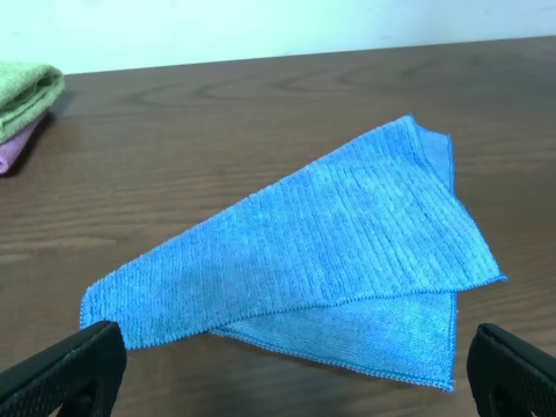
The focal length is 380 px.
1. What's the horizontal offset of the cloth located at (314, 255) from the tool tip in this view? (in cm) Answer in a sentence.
I need to move sideways to line up with the cloth located at (314, 255), and the move is 1.7 centimeters to the right.
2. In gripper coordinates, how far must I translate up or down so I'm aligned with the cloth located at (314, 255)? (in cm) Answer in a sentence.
The TCP, moving up or down in the end effector's frame to center on the cloth located at (314, 255), needs to go 9.1 centimeters down.
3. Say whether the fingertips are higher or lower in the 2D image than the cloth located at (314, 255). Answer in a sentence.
The fingertips are lower in the 2D image.
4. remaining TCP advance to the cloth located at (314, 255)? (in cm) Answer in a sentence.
Only counting the approach direction, the cloth located at (314, 255) is forward of the fingertip plane by 18.0 centimeters.
